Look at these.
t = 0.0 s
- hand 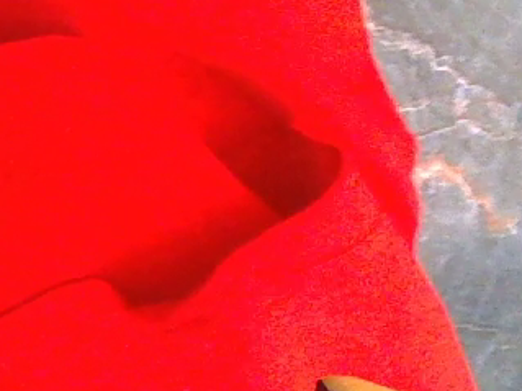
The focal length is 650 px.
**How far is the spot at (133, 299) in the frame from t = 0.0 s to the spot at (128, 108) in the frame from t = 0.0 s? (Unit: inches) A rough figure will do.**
about 2 inches

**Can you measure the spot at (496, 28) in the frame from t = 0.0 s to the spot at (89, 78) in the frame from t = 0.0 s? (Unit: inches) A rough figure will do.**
about 6 inches

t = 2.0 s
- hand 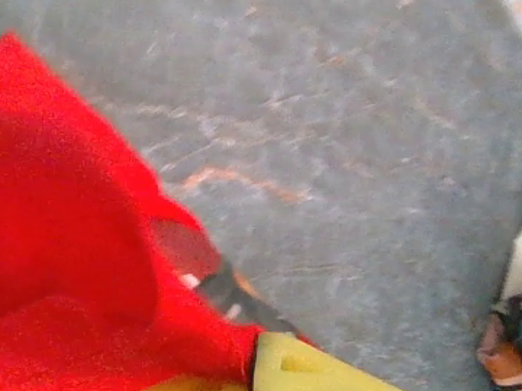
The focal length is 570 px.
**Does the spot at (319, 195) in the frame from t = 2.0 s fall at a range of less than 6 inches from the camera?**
nope

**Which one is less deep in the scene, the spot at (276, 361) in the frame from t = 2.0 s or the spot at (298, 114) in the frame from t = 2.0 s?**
the spot at (276, 361) in the frame from t = 2.0 s

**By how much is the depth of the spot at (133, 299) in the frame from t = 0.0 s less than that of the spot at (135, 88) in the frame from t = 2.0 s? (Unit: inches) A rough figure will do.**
5 inches

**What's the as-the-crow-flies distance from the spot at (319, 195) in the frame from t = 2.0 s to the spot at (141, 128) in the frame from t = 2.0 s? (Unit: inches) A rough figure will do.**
about 5 inches

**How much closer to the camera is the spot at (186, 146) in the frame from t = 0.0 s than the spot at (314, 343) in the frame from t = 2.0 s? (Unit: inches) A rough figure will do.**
8 inches

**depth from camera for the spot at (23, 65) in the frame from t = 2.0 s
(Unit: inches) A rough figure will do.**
about 9 inches

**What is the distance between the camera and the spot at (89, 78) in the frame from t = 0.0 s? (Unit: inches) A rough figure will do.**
about 5 inches

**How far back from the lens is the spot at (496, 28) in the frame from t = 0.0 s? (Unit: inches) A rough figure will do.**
about 8 inches

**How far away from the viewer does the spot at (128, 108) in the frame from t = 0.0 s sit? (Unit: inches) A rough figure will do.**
about 5 inches

